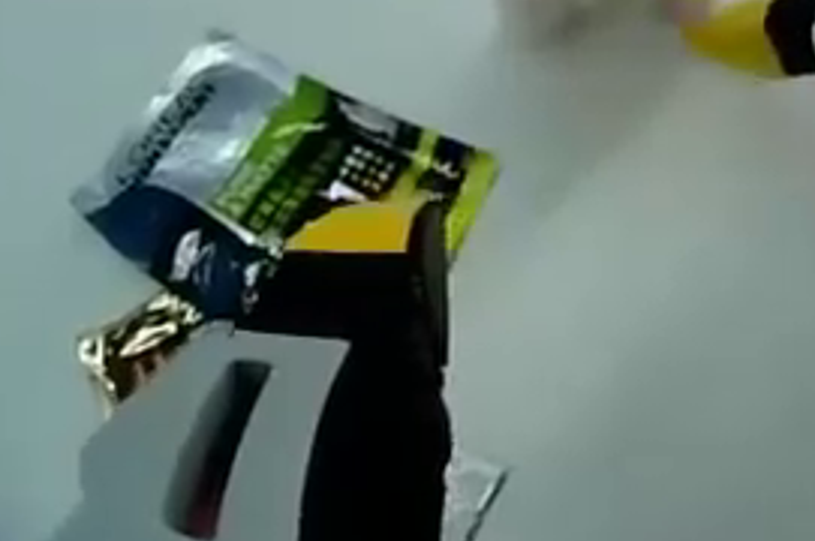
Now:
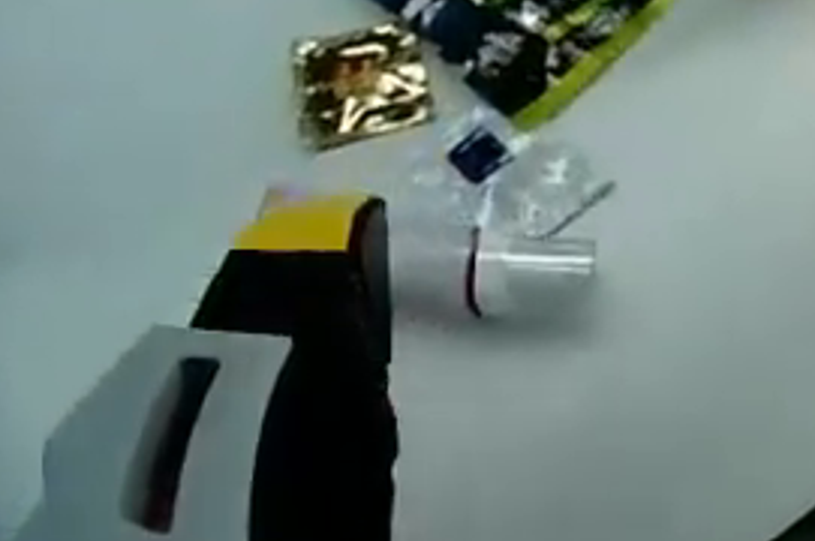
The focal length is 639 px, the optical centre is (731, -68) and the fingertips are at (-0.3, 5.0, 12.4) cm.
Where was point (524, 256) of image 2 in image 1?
out of view
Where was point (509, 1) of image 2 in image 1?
[287, 230]
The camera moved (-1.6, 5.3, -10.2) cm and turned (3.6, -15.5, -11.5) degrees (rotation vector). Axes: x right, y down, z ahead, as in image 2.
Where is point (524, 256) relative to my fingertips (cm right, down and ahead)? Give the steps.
Same point in image 1: out of view, so can't triangulate
Depth ≈ 17.8 cm
Right of the camera ≈ -6.6 cm
Down from the camera ≈ 10.4 cm
From the fingertips = (right, down, depth) − fingertips = (-6.6, 10.4, 17.8) − (-0.3, 5.0, 12.4) = (-6.3, 5.4, 5.4) cm
Between the fingers? no
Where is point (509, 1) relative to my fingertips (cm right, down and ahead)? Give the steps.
Same point in image 1: (287, 230)
Lens distortion: too large to triangulate
Depth ≈ 29.9 cm
Right of the camera ≈ -10.9 cm
Down from the camera ≈ 3.4 cm
From the fingertips = (right, down, depth) − fingertips = (-10.9, 3.4, 29.9) − (-0.3, 5.0, 12.4) = (-10.6, -1.6, 17.5) cm
Between the fingers? no
